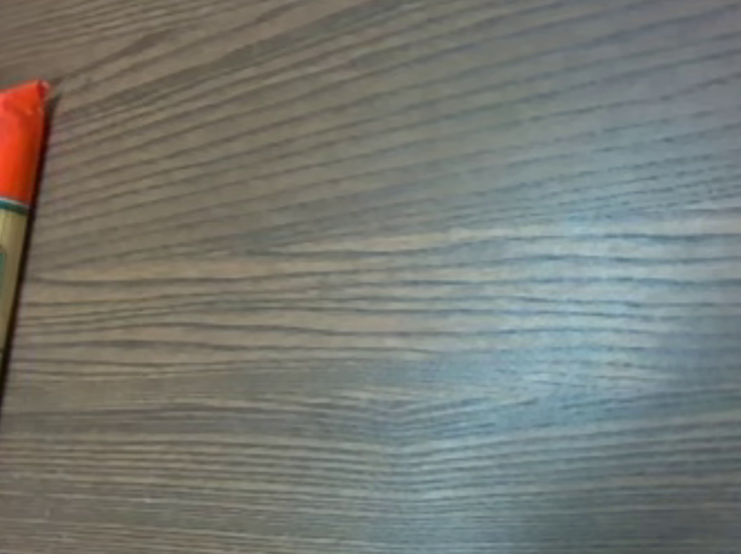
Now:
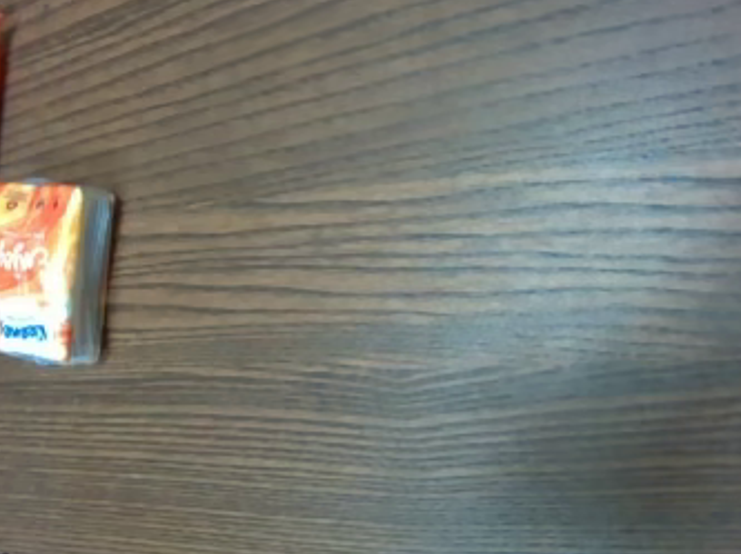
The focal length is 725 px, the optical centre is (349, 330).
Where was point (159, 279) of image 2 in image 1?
[178, 318]
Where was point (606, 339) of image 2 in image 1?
[577, 373]
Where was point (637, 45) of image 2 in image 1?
[601, 124]
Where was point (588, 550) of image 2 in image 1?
out of view
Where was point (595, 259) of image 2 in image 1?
[567, 303]
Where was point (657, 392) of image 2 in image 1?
[623, 420]
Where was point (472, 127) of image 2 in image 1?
[461, 190]
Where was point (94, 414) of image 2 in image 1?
[111, 442]
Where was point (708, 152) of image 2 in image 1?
[662, 213]
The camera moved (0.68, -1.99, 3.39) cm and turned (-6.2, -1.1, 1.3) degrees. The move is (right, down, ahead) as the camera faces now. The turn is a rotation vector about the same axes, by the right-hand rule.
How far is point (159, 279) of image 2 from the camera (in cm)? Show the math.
Same point in image 1: (178, 318)
Lens distortion: small
Corrected for the turn = (178, 318) rotated by (6.2, 1.1, -1.3) degrees = (190, 243)
Parallax in y = 243 - 279 = -36 px
Pixels from centre = 243 - 330 = -87 px
Depth = (focal length · move down - pixels from centre · move ahead) / parallax = (725 · (-1.99) - (-87) · 3.39) / (-36) = (-1442.75 - (-294.93)) / (-36) = -1147.82 / (-36) = 31.9 cm
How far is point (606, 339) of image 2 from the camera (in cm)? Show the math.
Same point in image 1: (577, 373)
Lens distortion: small
Corrected for the turn = (577, 373) rotated by (6.2, 1.1, -1.3) degrees = (592, 289)
Parallax in y = 289 - 339 = -50 px
Pixels from centre = 289 - 330 = -41 px
Depth = (focal length · move down - pixels from centre · move ahead) / parallax = (725 · (-1.99) - (-41) · 3.39) / (-50) = (-1442.75 - (-138.99)) / (-50) = -1303.76 / (-50) = 26.1 cm
